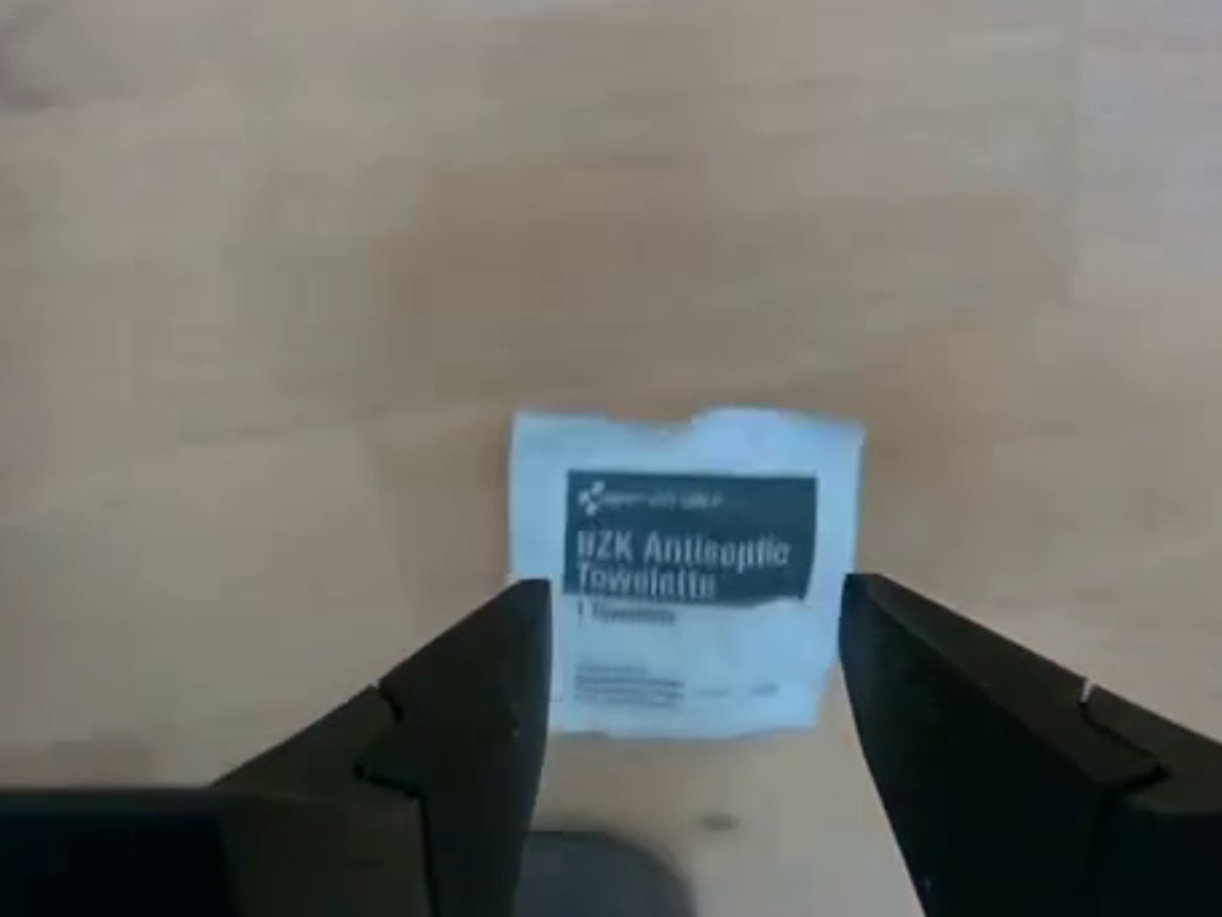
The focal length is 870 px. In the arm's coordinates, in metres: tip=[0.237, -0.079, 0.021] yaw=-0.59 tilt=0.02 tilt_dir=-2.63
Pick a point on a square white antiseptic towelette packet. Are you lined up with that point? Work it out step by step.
Square white antiseptic towelette packet: at (679, 521)
Spot straight below the gripper: (684, 532)
Offset right in the image ≈ 0.000 m
Offset up in the image ≈ 0.002 m
Image right, in the arm's axes = (cos(yaw), sin(yaw)) = (cos(-0.59), sin(-0.59)) = (0.831, -0.556)
Image up, in the arm's axes = (-sin(yaw), cos(yaw)) = (0.556, 0.831)
Move = offset right × image right + offset up × image up = 0.000 × (0.831, -0.556) + 0.002 × (0.556, 0.831) = (0.001, 0.002) m
Target = tip + move = (0.237, -0.079) + (0.001, 0.002) = (0.238, -0.077) m
Distance to move = √(0.001² + 0.002²) = 0.002 m
Lined up (within 0.02 m)? 0.002 < 0.02, so yes
